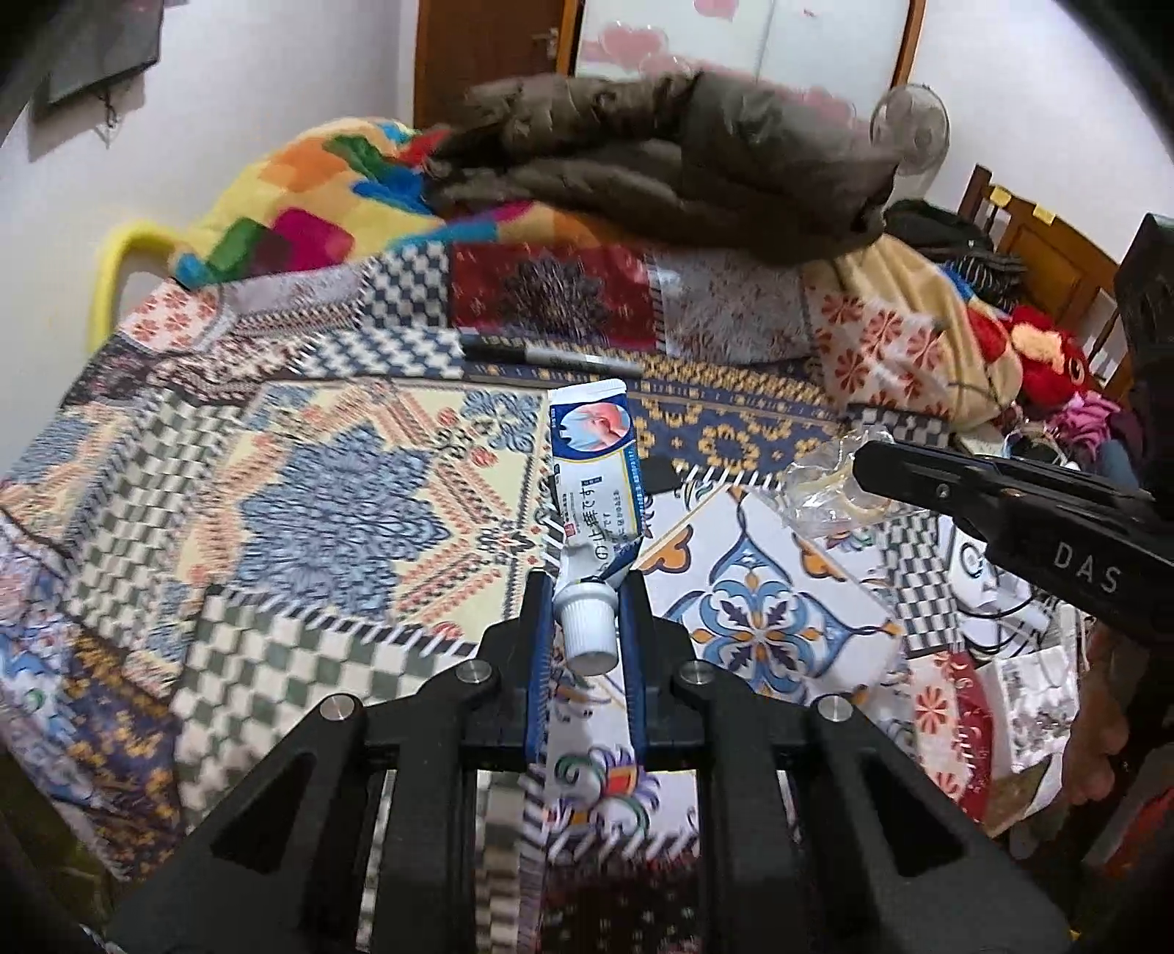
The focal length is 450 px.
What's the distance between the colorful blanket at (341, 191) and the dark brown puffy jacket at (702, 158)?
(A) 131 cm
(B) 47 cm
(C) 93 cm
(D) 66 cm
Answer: (B)
